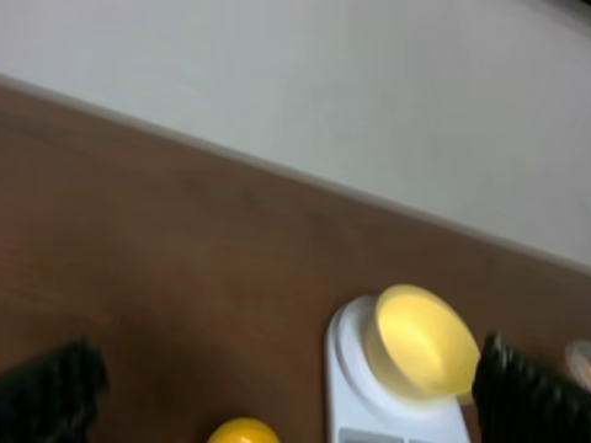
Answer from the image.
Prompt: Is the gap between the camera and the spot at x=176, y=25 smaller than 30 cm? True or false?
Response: False

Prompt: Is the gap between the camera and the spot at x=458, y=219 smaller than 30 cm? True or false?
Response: False

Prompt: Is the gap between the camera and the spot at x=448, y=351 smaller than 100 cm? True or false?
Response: True

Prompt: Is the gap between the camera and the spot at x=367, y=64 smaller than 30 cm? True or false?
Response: False

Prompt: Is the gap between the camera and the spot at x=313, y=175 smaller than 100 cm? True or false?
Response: True

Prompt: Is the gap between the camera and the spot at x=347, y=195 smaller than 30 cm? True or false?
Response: False

